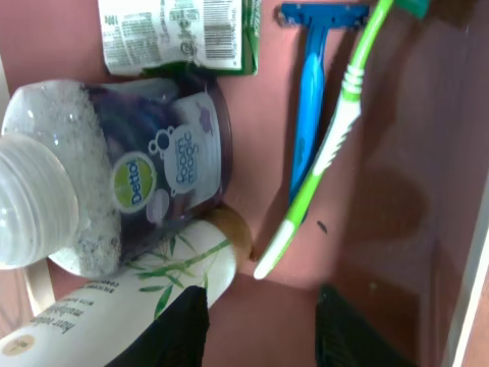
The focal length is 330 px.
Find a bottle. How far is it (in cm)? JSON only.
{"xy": [105, 164], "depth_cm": 11.6}
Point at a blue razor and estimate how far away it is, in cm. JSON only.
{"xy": [321, 16], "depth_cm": 15.3}
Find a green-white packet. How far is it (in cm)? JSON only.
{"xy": [164, 35], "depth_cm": 16.2}
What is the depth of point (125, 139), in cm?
12.3
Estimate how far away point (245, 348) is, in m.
0.164
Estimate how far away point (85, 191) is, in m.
0.112
